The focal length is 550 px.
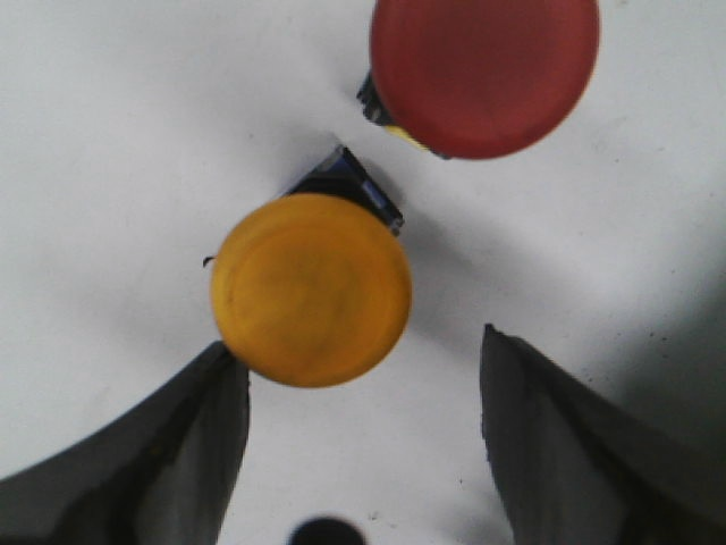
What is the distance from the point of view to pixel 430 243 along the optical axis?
0.18m

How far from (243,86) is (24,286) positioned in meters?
0.10

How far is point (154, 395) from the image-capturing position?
0.10 m

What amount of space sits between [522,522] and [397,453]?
104 millimetres

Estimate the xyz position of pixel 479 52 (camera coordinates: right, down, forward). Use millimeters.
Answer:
(19, -32, 93)

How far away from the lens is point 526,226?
0.18 m

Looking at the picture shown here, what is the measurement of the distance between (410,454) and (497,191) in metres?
0.10

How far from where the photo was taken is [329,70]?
0.16 metres

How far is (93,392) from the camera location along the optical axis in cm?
18.9

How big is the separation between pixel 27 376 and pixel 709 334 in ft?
0.75

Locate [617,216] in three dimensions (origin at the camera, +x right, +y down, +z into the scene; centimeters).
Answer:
(8.1, -1.0, 17.9)

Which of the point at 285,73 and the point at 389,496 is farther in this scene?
the point at 389,496

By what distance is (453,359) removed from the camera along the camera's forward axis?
190 millimetres

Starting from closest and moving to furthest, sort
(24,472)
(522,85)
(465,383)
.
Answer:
(24,472), (522,85), (465,383)

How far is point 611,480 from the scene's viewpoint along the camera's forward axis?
0.232ft

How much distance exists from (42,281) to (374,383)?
113mm

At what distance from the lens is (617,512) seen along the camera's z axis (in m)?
0.07

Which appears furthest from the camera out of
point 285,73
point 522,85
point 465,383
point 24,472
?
point 465,383

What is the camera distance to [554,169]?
0.571ft

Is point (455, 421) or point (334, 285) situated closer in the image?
point (334, 285)

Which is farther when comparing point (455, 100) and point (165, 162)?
point (165, 162)

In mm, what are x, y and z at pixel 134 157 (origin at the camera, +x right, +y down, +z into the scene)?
(-69, -27, 169)

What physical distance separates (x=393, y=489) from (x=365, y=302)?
0.415 ft
